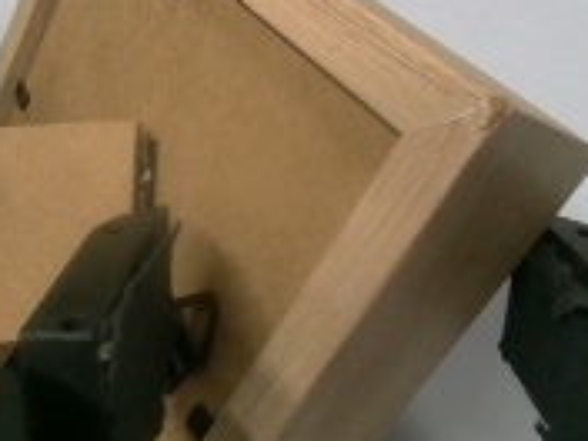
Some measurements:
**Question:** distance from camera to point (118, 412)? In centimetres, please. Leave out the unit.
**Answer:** 7

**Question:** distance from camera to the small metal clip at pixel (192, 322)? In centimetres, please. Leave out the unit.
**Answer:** 11

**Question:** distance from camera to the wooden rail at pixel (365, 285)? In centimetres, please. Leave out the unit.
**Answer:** 9

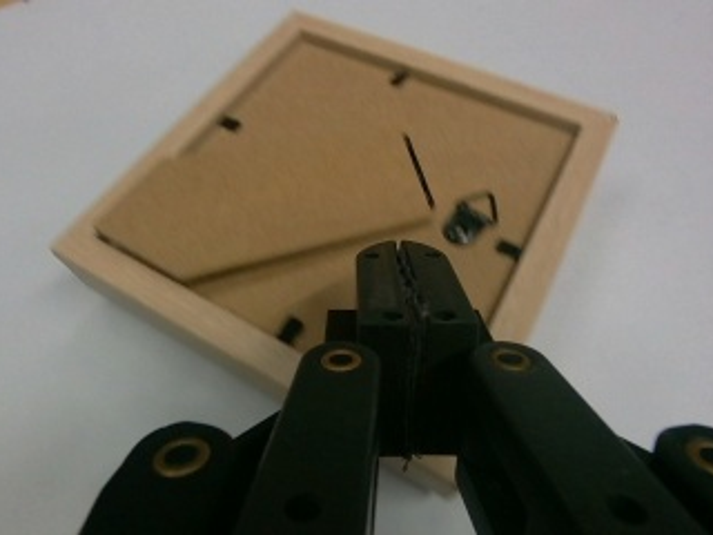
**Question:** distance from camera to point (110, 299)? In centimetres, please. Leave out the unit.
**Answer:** 15

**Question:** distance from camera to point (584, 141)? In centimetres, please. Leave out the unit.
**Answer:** 15

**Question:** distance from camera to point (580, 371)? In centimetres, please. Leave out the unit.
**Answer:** 14

